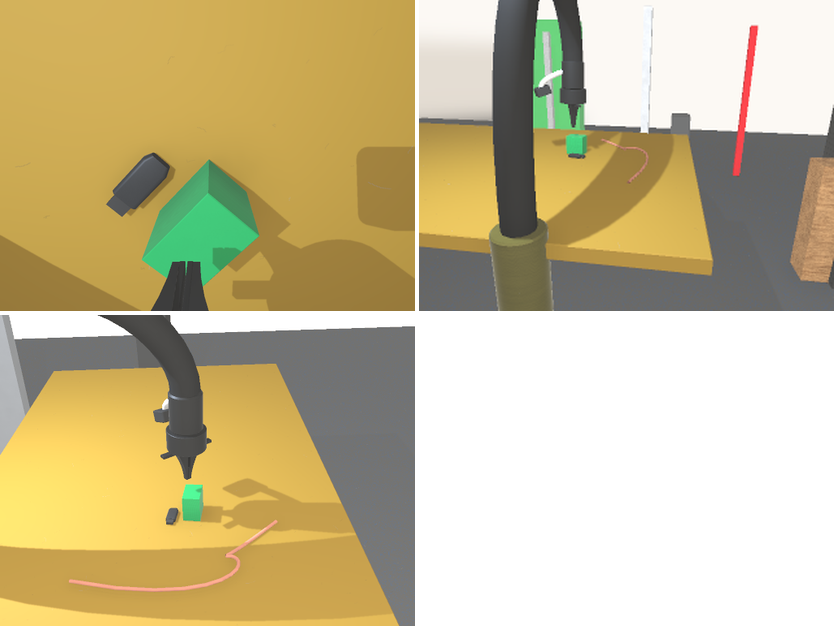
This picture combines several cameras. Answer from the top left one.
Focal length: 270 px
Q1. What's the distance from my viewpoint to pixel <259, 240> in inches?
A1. 8.0 inches

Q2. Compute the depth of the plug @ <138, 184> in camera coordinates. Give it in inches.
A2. 7.1 inches

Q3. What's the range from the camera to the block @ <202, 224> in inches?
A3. 5.4 inches

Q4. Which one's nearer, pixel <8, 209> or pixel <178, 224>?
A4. pixel <178, 224>

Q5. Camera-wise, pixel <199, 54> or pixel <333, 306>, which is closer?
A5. pixel <199, 54>

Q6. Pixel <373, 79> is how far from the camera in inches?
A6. 6.6 inches

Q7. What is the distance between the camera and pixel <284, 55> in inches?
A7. 6.5 inches

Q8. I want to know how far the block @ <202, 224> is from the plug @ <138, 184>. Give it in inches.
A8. 2.5 inches

